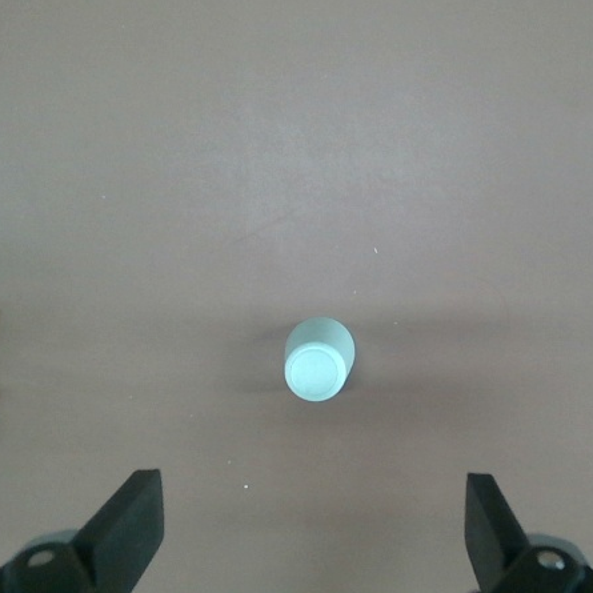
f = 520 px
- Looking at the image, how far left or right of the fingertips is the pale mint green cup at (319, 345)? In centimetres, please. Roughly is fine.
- 2 cm left, approximately.
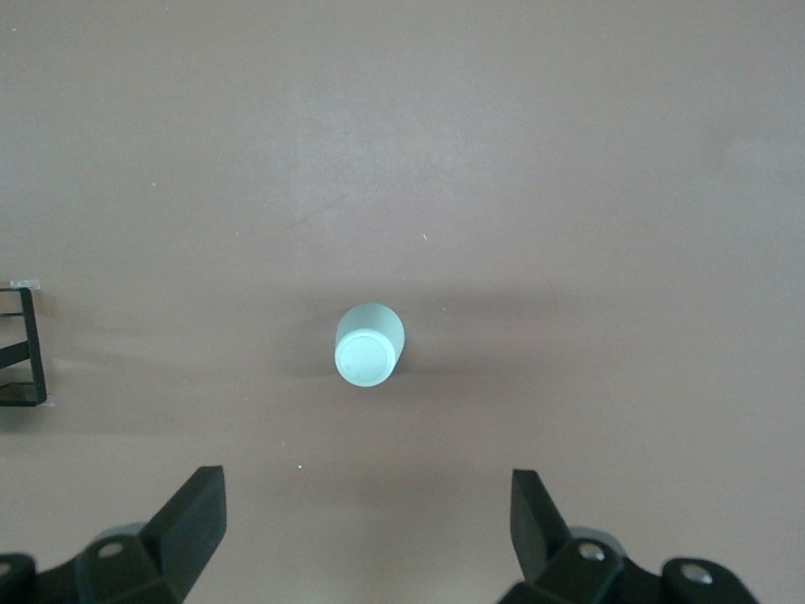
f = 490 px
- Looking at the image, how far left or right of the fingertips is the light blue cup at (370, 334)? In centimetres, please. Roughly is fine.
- 2 cm left, approximately.
